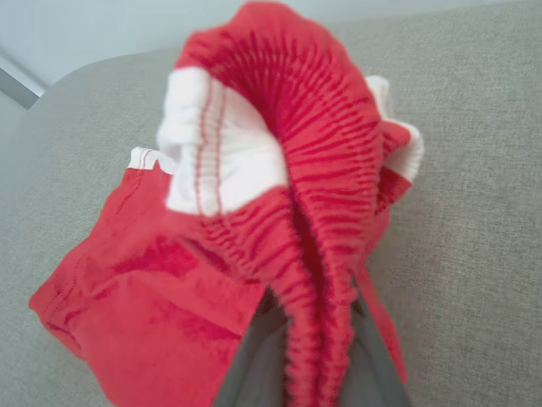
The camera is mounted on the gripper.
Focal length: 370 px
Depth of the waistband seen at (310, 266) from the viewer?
Relative to the camera, the waistband seen at (310, 266) sits at a depth of 7.4 cm.
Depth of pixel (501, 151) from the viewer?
Relative to the camera, pixel (501, 151) sits at a depth of 16.7 cm.
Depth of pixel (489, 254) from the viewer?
Relative to the camera, pixel (489, 254) sits at a depth of 14.5 cm.
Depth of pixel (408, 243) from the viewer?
Relative to the camera, pixel (408, 243) sits at a depth of 16.5 cm.
